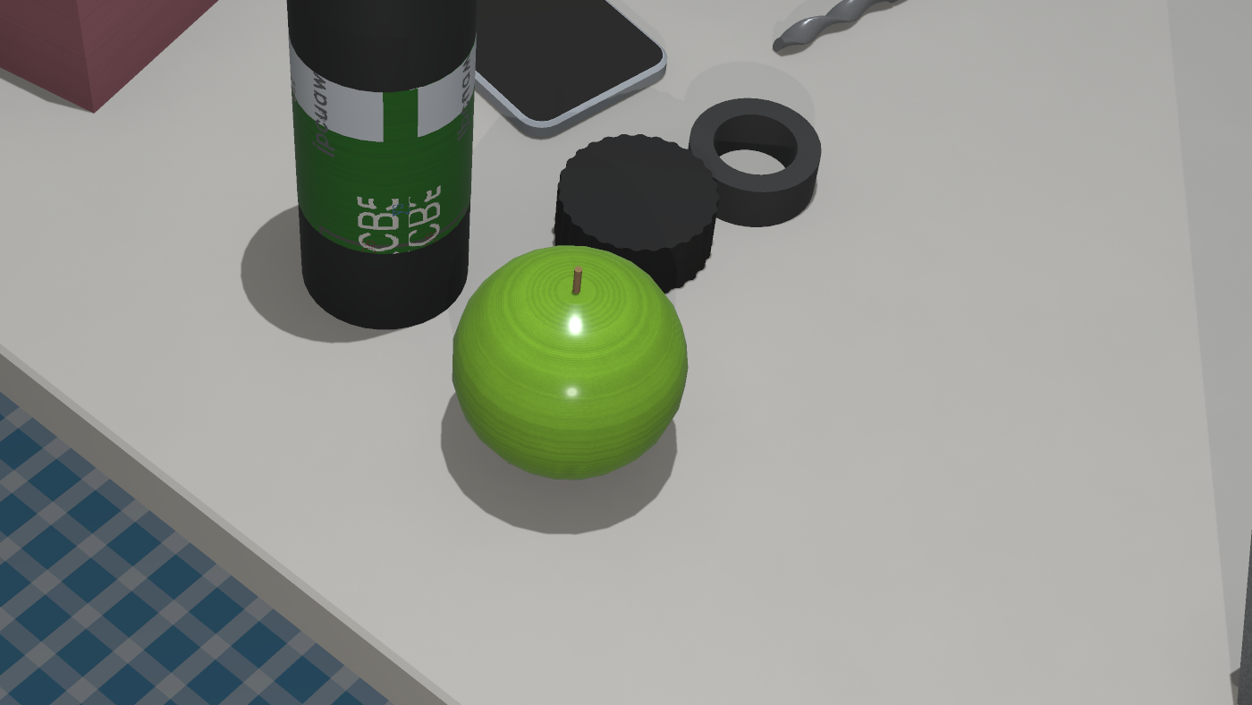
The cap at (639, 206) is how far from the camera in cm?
76.8
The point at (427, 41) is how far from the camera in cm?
65.5
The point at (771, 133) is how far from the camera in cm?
81.6
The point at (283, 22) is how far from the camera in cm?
85.1
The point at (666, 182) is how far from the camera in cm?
77.7
